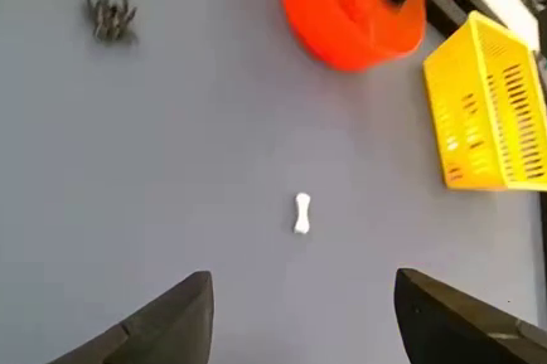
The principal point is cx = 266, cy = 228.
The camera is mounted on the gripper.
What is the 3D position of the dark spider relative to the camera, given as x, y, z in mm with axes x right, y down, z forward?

(-78, -107, 212)

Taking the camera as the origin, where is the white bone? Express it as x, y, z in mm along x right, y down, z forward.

(25, -8, 259)

